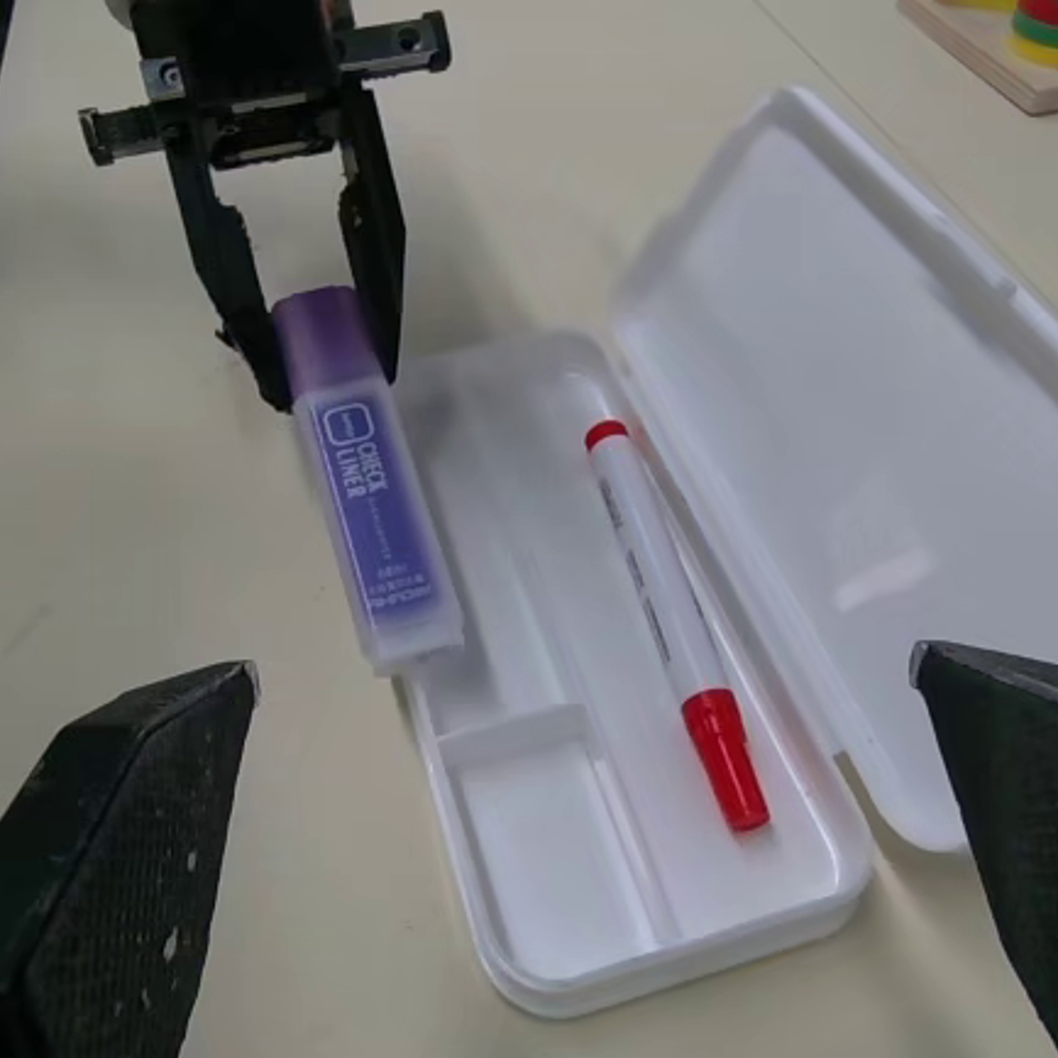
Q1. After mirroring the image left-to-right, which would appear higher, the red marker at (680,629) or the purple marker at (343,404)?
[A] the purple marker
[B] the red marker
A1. A

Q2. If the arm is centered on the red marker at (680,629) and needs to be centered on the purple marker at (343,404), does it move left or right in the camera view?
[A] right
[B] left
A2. B

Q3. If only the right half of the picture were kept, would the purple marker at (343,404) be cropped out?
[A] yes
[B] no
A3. A

